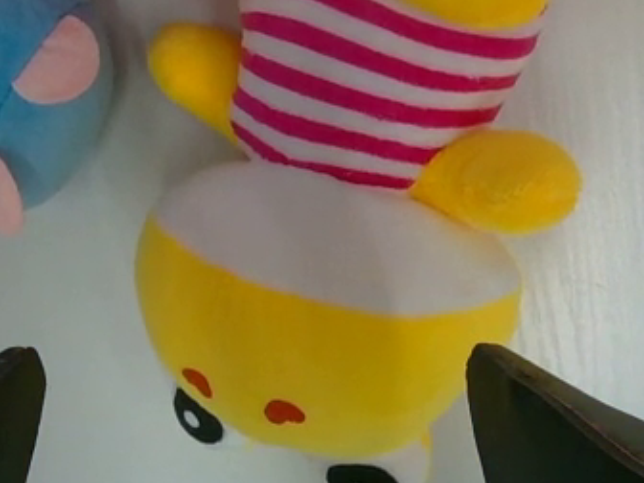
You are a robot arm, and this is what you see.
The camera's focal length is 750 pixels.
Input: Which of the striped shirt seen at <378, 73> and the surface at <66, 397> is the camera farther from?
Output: surface at <66, 397>
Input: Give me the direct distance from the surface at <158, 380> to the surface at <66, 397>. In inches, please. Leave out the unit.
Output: 2
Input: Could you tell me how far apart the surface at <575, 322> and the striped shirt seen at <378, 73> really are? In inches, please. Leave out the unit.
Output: 5
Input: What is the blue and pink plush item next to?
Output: It is next to the yellow plush toy.
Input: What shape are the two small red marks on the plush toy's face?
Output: Heart-like
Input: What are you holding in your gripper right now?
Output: Nothing
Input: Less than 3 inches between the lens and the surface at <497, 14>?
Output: no
